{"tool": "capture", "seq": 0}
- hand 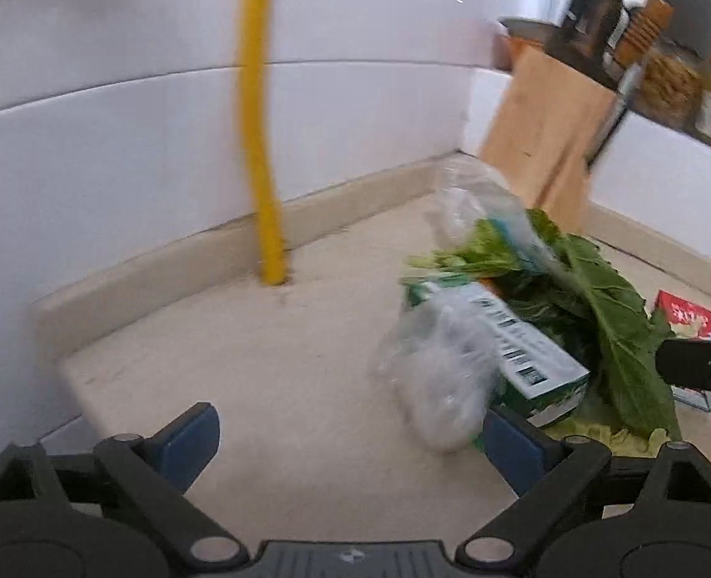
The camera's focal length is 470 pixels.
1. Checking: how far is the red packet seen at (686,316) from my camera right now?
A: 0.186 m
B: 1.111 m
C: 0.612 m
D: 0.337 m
D
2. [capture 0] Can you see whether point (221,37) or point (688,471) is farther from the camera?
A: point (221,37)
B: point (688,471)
A
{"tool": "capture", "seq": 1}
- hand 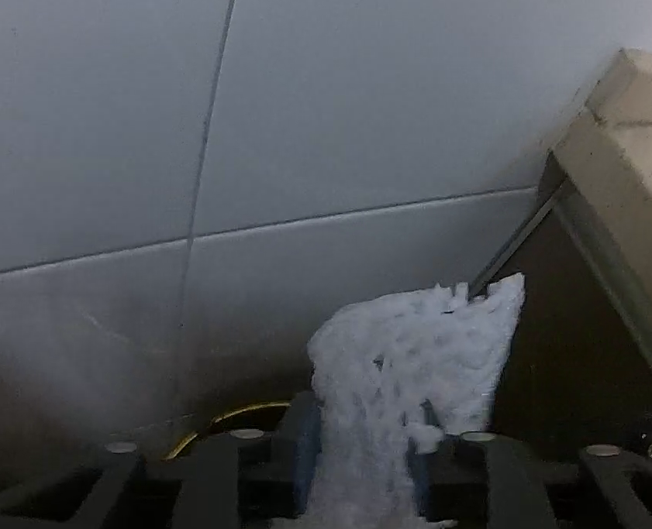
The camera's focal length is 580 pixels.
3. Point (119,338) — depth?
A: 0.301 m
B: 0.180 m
A
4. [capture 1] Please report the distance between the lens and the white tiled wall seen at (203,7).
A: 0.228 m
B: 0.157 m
B
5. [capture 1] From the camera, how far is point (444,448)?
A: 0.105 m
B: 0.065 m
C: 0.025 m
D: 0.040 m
A
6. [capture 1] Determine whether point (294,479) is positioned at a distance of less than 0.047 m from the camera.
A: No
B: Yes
A
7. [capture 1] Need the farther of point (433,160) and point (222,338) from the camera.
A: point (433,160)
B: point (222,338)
B
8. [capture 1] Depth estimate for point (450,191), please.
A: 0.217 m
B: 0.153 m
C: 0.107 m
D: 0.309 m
D
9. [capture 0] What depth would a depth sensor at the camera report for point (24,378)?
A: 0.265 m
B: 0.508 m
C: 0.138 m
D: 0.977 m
A
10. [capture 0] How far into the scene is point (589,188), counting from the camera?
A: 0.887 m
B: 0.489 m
B
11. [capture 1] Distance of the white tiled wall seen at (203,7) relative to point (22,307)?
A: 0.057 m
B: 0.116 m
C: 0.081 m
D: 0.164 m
D
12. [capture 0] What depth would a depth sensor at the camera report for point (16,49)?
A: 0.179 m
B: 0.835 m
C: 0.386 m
A
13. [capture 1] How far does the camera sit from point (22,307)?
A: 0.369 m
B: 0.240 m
B
